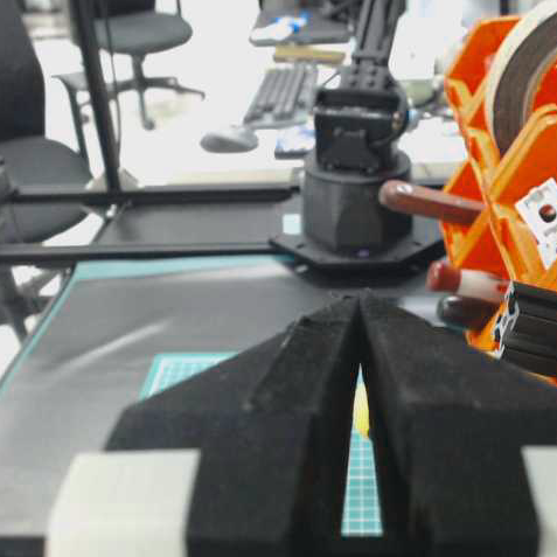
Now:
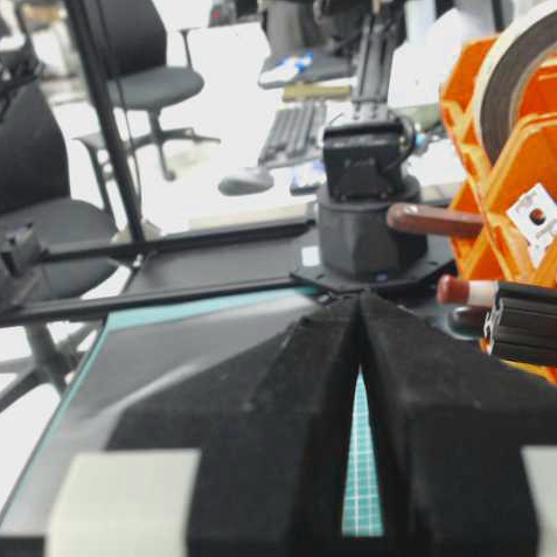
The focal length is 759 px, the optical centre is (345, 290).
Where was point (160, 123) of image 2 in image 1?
[143, 69]
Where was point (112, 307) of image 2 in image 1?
[82, 257]
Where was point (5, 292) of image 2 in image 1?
out of view
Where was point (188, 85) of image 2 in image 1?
[176, 33]
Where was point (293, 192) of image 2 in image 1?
[277, 155]
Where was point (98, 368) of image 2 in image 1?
[62, 319]
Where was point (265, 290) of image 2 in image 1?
[242, 254]
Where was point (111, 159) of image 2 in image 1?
[92, 102]
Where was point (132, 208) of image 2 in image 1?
[110, 155]
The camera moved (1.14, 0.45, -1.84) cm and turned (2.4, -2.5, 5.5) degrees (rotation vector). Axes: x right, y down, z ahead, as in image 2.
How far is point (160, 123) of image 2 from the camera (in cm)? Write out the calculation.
In image 1: (143, 69)
Lens distortion: small
Without the rotation = (143, 69) rotated by (-2.4, 2.5, -5.5) degrees = (162, 124)
Parallax in x = 162 - 160 = 2 px, too small to triangulate
Depth ≈ 349.2 cm
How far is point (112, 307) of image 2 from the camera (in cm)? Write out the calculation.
In image 1: (82, 257)
Lens distortion: small
Without the rotation = (82, 257) rotated by (-2.4, 2.5, -5.5) degrees = (118, 312)
Parallax in x = 118 - 112 = 6 px, too small to triangulate
Depth ≈ 81.1 cm
